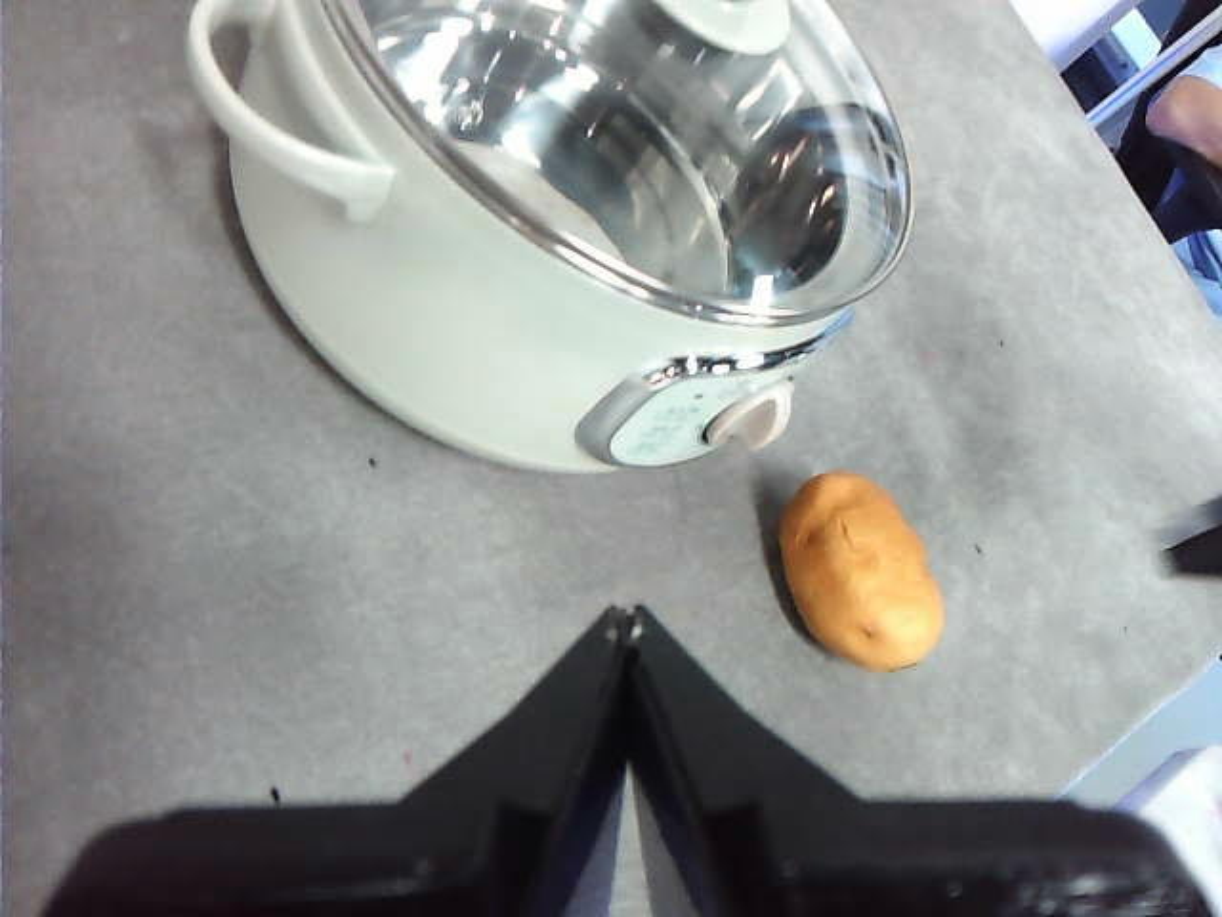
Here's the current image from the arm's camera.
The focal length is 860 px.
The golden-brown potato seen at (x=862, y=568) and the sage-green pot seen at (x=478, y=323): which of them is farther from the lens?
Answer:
It's the golden-brown potato.
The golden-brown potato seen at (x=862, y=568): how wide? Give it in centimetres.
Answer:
Looks like 6.6cm.
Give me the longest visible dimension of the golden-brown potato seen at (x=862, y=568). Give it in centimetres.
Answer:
Roughly 9.5cm at its longest.
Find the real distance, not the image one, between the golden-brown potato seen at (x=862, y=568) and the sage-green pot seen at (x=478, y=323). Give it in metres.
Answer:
0.207m or so.
